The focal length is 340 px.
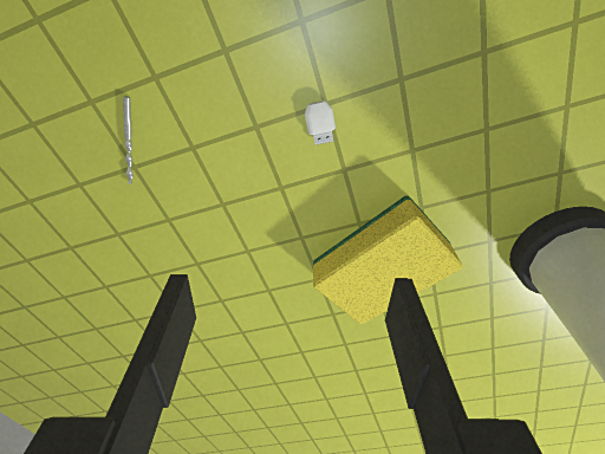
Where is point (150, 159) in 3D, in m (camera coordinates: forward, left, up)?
(0.278, 0.124, 0.055)

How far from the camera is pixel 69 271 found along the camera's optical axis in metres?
0.35

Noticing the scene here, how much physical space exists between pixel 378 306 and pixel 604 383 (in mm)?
360

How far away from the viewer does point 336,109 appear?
0.25 meters

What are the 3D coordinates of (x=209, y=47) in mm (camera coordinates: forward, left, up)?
(231, 63, 121)

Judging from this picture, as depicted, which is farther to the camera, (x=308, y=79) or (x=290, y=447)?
(x=290, y=447)

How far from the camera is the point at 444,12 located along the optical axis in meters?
0.21

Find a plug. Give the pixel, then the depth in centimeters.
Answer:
(320, 121), 24.7 centimeters

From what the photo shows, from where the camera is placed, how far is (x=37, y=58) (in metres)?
0.24

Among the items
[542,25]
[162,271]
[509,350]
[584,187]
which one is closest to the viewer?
[542,25]

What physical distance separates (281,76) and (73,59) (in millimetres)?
145

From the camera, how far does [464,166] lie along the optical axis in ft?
0.90

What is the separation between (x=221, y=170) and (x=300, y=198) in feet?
0.23

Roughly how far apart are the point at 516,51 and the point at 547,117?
0.06 metres

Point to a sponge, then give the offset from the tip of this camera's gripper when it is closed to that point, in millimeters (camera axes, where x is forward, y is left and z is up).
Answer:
(384, 258), offset (165, -72, -1)

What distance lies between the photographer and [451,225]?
0.31 m

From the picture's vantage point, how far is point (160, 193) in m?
0.30

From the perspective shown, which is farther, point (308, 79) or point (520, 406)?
point (520, 406)

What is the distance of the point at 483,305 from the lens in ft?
1.19
